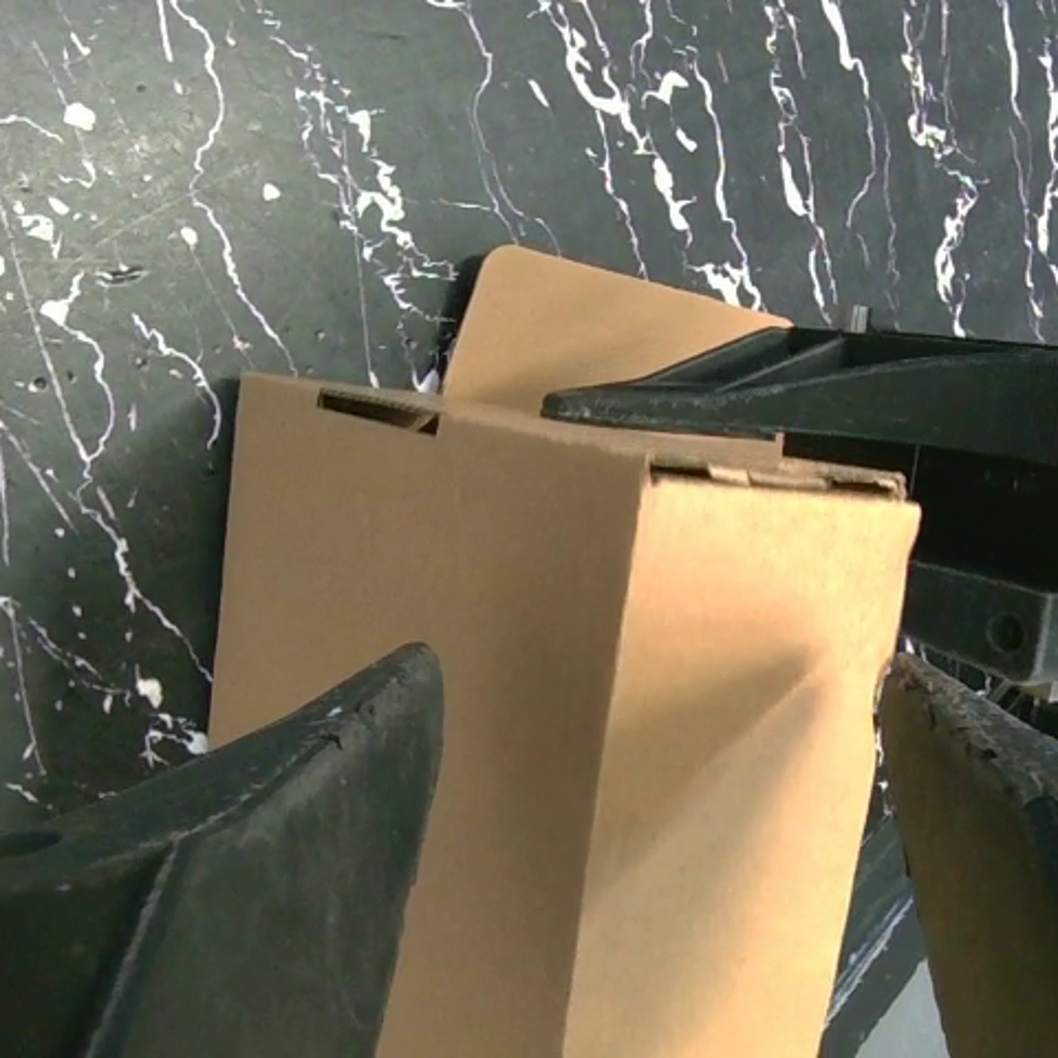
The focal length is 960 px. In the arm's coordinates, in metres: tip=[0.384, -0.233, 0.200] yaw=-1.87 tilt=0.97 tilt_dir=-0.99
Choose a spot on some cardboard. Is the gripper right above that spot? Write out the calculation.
Cardboard: at (644, 585)
Going straight down, the gripper lands at: (655, 651)
Gap right in the picture ~ -0.004 m
Gap up in the picture ~ 0.012 m
Picture right, in the arm's axes = (cos(yaw), sin(yaw)) = (cos(-1.87), sin(-1.87)) = (-0.295, -0.956)
Picture up, in the arm's axes = (-sin(yaw), cos(yaw)) = (0.956, -0.295)
Move = gap right * picture right + gap up * picture up = -0.004 * (-0.295, -0.956) + 0.012 * (0.956, -0.295) = (0.013, 0.000) m
New position = tip + move = (0.384, -0.233) + (0.013, 0.000) = (0.397, -0.233) m
Distance to move = sqrt(0.013**2 + 0.000**2) = 0.013 m
Lined up (within 0.02 m)? 0.013 < 0.02, so yes
